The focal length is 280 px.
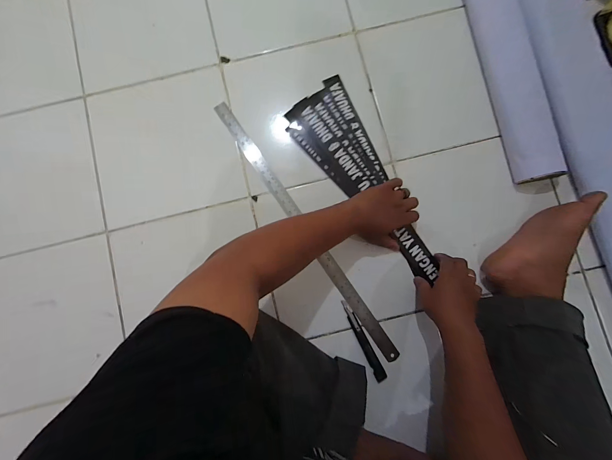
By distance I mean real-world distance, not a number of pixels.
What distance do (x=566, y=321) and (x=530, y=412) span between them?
0.512 feet

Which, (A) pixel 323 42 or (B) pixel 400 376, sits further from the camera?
(A) pixel 323 42

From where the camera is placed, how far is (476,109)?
59.3cm

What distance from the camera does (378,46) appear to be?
24.23 inches

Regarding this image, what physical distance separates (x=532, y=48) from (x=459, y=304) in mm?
542

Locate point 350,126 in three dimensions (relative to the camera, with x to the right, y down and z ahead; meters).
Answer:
(0.094, -0.217, 0.582)

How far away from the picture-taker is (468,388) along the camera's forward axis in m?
0.408

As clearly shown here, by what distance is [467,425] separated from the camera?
1.308 ft

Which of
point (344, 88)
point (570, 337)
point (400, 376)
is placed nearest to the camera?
point (570, 337)

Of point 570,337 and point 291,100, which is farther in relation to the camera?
point 291,100

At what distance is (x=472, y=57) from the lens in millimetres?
582

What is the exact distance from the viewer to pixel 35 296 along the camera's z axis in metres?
0.563

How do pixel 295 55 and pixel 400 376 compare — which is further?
pixel 295 55

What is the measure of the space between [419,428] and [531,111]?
657 mm

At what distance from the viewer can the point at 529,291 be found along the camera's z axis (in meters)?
0.498

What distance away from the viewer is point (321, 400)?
1.509ft

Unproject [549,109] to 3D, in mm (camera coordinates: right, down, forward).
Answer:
(471, -234, 539)

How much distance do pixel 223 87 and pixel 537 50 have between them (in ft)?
2.105

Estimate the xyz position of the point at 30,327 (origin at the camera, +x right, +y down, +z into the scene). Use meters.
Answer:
(-0.558, 0.197, 0.565)

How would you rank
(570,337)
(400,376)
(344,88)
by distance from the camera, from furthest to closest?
1. (344,88)
2. (400,376)
3. (570,337)

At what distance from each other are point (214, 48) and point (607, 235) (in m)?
0.995

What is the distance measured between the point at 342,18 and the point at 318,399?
754mm

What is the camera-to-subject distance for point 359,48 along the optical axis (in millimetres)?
596
